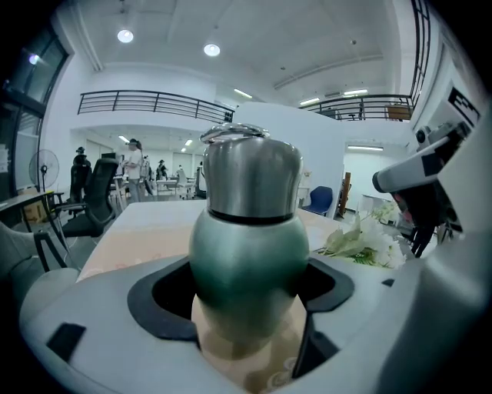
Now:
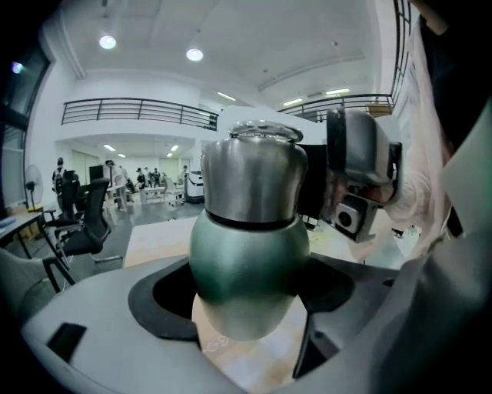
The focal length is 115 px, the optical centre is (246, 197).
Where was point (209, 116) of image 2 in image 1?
[224, 112]
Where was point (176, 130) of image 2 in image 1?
[191, 124]
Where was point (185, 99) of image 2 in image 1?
[201, 94]
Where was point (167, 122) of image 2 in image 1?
[182, 116]
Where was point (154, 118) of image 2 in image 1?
[169, 112]
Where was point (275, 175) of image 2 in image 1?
moved
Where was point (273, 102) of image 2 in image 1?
[289, 101]
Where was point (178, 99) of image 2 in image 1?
[194, 94]
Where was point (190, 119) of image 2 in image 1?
[205, 114]
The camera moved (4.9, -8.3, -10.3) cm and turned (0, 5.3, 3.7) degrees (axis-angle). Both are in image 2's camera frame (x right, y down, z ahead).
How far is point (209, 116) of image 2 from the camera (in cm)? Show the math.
Same point in image 1: (224, 112)
Lens distortion: too large to triangulate
Depth ≈ 428.5 cm
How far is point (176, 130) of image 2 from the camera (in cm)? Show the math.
Same point in image 1: (191, 124)
Lens distortion: too large to triangulate
Depth ≈ 342.9 cm
